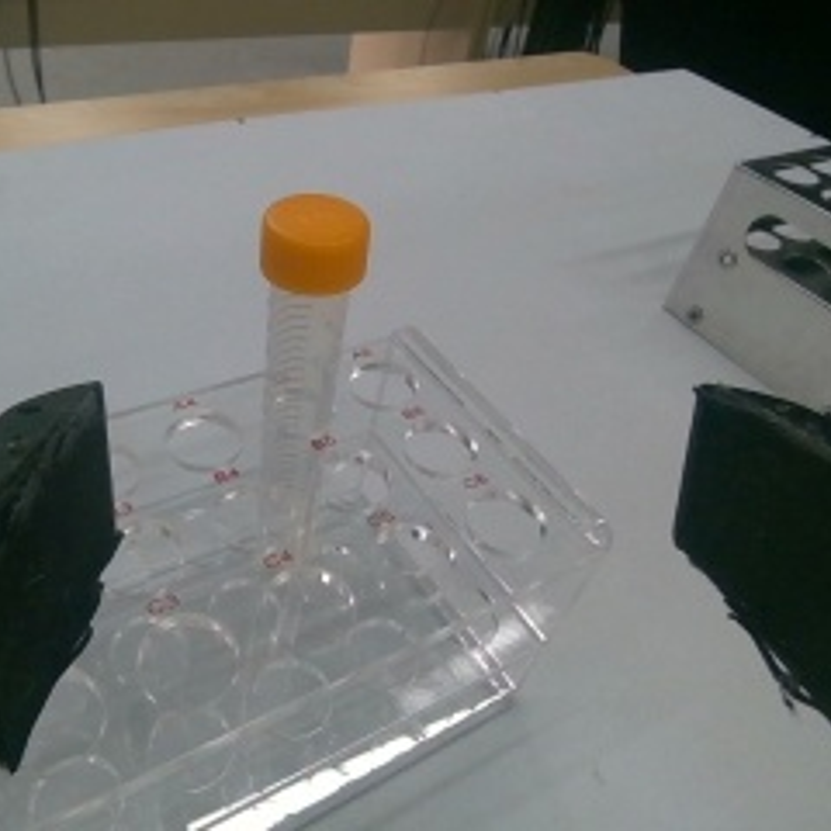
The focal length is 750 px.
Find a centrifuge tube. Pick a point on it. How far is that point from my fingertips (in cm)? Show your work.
Where the fingertips would meet: pixel (384, 429), depth: about 11.2 cm
Centrifuge tube: pixel (316, 226), depth: about 14.1 cm
Ahead = object depth - fingertip depth = 14.1 - 11.2 = 2.9 cm
Right of the fingertips: about -1.0 cm
Down from the fingertips: about -3.7 cm
Total distance = sqrt(ahead^2 + right^2 + down^2) = sqrt(2.9^2 + (-1.0)^2 + (-3.7)^2) = 4.8 cm
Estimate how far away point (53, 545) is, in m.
0.077
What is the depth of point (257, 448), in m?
0.169
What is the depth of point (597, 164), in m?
0.463
